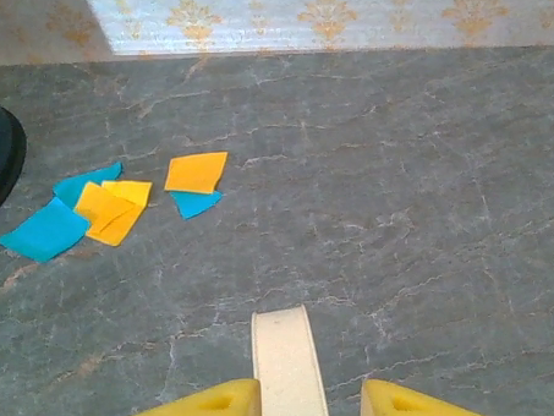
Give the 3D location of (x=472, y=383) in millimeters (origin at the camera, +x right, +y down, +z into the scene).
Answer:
(125, 112, 292)

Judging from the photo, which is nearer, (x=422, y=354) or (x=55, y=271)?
(x=422, y=354)

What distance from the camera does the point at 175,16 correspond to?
0.516 metres

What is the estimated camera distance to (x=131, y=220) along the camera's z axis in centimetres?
41.6

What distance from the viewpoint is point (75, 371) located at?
0.345 metres

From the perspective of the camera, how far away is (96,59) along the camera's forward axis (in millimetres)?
580

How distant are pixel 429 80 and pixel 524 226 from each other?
0.181m

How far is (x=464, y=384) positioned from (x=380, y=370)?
2.09 inches

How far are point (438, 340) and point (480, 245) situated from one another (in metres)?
0.083

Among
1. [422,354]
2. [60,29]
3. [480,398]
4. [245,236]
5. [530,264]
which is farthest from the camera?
[60,29]

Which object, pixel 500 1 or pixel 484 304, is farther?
pixel 500 1

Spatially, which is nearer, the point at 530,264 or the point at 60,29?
the point at 530,264

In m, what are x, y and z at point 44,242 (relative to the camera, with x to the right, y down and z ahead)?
(-0.196, 0.030, 0.417)

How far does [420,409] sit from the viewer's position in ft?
0.248

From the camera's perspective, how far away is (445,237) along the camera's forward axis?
14.02 inches

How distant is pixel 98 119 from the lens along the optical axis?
19.84 inches

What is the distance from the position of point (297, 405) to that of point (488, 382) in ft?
0.639

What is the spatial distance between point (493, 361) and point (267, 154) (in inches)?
9.91

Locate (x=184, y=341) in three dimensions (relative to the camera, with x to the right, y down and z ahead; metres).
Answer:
(-0.066, 0.096, 0.344)

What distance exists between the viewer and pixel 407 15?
18.39 inches

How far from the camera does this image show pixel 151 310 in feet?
1.193

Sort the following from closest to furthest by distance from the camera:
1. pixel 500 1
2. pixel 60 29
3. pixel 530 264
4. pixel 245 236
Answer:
1. pixel 530 264
2. pixel 245 236
3. pixel 500 1
4. pixel 60 29

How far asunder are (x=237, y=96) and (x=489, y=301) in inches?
12.15
